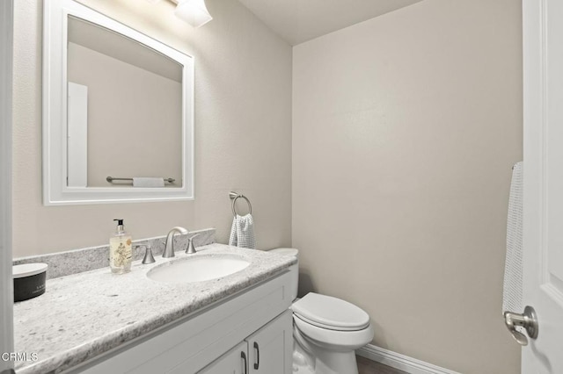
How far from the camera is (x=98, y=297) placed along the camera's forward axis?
0.72 m

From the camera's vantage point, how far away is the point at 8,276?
1.01 ft

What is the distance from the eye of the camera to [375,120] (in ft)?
6.01

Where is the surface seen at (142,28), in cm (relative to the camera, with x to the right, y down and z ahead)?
(-65, -74, 117)

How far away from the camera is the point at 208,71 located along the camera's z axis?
1477 mm

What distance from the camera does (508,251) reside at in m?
1.22

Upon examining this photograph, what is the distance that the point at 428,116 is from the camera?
164 cm

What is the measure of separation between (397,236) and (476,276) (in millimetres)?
474

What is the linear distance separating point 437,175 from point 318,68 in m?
1.23

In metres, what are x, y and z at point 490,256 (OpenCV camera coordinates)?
(1.21, 0.40, 1.46)

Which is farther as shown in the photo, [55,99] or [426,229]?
[426,229]

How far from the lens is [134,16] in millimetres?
1139

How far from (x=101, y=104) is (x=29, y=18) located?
1.04ft

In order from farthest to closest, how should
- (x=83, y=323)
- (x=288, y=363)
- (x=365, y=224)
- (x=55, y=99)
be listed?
(x=365, y=224)
(x=288, y=363)
(x=55, y=99)
(x=83, y=323)

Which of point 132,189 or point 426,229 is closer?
point 132,189

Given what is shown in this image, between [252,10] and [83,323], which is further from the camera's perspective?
[252,10]

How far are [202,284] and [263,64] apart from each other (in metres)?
1.65

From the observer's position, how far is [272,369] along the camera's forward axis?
1.00m

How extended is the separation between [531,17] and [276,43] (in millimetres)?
1782

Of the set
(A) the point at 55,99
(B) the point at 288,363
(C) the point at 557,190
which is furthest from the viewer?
(B) the point at 288,363

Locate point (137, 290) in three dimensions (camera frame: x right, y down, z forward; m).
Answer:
(-0.44, 0.32, 0.77)

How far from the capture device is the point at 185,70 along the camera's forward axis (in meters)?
1.34

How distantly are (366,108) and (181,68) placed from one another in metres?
1.27
